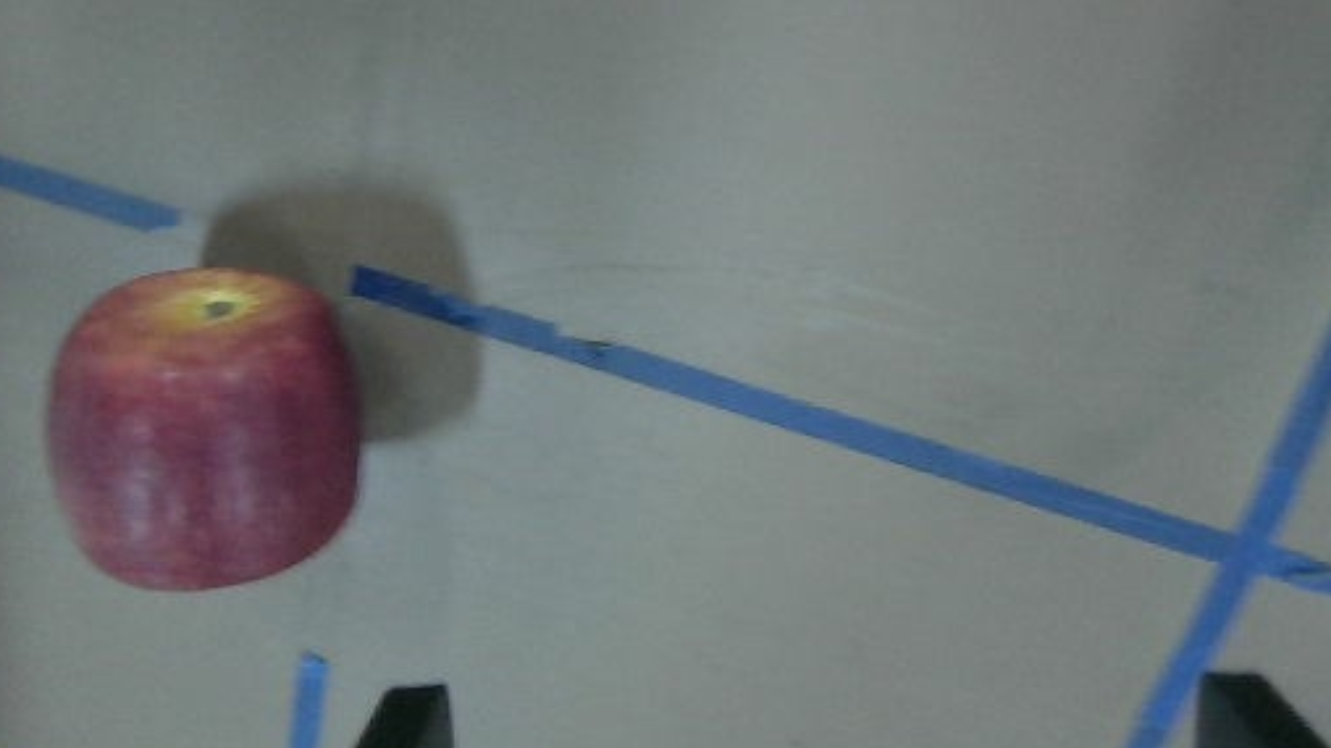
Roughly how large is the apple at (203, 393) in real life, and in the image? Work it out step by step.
Physical span ~ 8.1 cm
Edges: (203, 269), (203, 589)
Apparent span = 589 - 269 = 320 px
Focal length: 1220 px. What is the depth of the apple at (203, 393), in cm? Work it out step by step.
Distance from the camera = focal length * physical span / apparent span = 1220 * 8.1 / 320 = 30.9 cm
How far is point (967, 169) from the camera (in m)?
0.293
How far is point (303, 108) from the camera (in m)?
0.319
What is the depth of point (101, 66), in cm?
32.5
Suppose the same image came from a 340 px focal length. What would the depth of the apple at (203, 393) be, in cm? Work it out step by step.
Distance from the camera = focal length * physical span / apparent span = 340 * 8.1 / 320 = 8.6 cm
